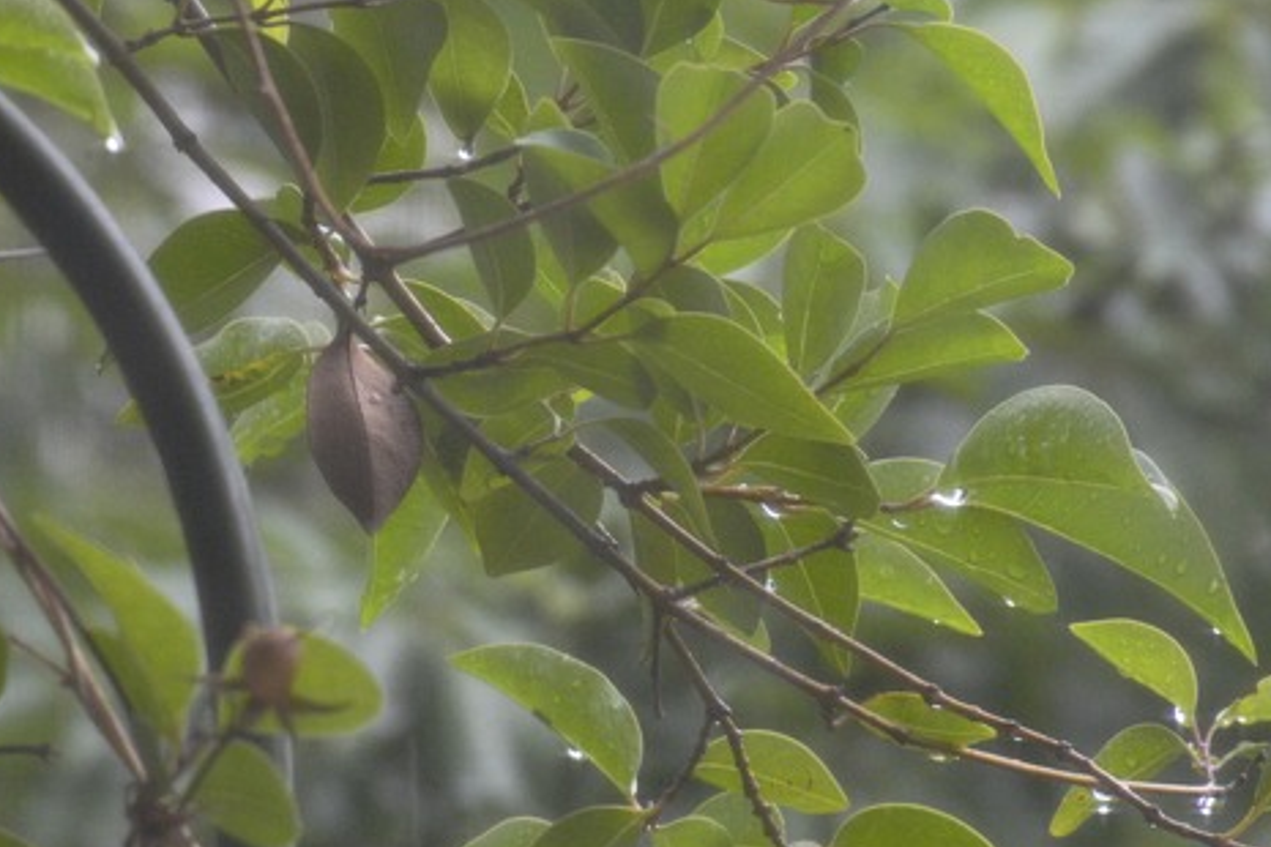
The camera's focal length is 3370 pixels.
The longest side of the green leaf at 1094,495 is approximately 11 cm.
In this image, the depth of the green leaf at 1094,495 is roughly 101 cm.
